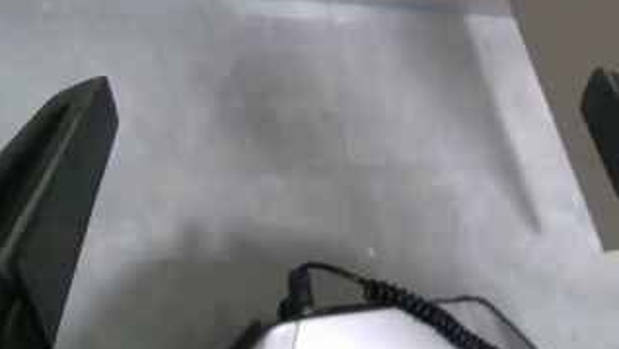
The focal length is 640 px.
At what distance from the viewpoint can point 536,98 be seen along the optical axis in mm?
1066

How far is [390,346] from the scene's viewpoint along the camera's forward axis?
615mm

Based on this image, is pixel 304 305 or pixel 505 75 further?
pixel 505 75

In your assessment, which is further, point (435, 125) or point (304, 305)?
point (435, 125)

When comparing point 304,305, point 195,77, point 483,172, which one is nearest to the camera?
point 304,305

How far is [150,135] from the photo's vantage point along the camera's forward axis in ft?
2.725

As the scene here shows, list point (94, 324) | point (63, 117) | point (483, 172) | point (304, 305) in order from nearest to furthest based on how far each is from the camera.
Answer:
point (63, 117) < point (304, 305) < point (94, 324) < point (483, 172)

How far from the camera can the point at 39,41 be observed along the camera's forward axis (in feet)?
2.619

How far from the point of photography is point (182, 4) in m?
0.877

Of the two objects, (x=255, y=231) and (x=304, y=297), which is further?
(x=255, y=231)

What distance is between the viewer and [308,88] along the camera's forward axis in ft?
3.031

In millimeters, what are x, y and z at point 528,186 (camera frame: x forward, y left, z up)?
(1023, -350, -18)

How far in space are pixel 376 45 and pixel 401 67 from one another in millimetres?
52

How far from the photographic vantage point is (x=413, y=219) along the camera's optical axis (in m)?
0.938

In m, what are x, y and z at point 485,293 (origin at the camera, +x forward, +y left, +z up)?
(0.948, -0.258, -0.173)

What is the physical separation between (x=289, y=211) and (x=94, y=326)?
0.283m

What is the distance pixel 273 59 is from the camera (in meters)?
0.913

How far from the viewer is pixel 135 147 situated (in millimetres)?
817

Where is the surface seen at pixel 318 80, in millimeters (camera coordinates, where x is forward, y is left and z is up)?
(931, -12, 138)

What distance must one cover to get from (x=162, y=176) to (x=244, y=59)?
206 mm

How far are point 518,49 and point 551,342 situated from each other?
474 millimetres

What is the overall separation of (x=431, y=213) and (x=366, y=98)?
0.196 metres

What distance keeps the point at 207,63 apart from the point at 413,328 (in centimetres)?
46.2
